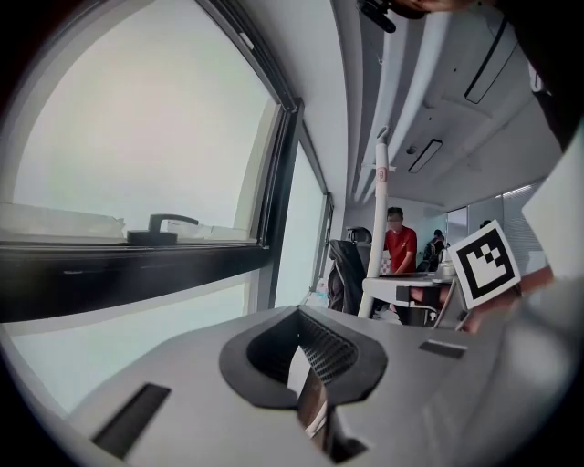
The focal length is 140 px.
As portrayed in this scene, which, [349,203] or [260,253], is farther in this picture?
[349,203]

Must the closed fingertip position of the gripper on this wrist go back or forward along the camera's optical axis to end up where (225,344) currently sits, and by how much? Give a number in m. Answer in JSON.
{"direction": "back", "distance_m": 0.058}

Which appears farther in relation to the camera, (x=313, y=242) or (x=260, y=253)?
(x=313, y=242)

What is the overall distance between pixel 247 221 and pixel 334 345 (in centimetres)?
57.2

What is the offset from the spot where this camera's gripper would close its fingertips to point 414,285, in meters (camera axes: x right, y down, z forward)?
(0.131, 0.003, 0.013)

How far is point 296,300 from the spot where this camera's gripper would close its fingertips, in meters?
1.57

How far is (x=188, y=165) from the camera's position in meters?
0.29

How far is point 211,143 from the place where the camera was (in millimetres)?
339

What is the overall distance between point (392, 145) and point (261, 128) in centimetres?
128.3

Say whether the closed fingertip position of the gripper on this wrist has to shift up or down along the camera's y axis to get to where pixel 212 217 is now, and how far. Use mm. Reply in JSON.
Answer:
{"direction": "up", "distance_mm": 112}

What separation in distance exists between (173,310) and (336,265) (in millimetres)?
826

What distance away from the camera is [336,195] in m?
2.29

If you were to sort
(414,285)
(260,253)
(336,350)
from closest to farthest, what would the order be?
(336,350), (414,285), (260,253)

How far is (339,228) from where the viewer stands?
292.9cm

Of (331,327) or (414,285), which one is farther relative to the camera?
(414,285)

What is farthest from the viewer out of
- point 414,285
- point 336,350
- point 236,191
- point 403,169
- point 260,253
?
point 403,169

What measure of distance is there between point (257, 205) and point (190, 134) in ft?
1.19

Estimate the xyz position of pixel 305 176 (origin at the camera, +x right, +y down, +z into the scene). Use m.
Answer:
(0.105, -0.548, 1.209)

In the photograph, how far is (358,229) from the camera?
45.44 inches

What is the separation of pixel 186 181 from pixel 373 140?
4.775 ft

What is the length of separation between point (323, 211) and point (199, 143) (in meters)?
2.03

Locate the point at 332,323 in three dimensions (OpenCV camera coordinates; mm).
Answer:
(24, 55, 75)

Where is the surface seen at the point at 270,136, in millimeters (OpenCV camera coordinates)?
(-112, -480, 574)

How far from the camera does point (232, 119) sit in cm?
37.6

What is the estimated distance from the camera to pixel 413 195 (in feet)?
10.26

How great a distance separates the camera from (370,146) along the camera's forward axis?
1.13 meters

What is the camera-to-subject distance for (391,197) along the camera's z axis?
132.79 inches
